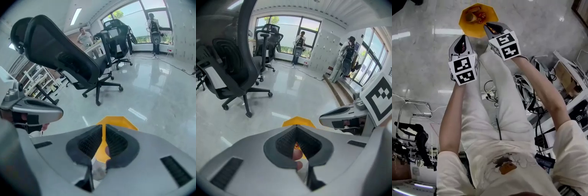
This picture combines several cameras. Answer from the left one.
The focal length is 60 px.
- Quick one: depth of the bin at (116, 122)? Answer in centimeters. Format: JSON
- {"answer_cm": 28.5}
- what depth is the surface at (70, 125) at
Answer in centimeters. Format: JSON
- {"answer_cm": 75.9}
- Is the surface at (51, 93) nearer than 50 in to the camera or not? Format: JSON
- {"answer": false}
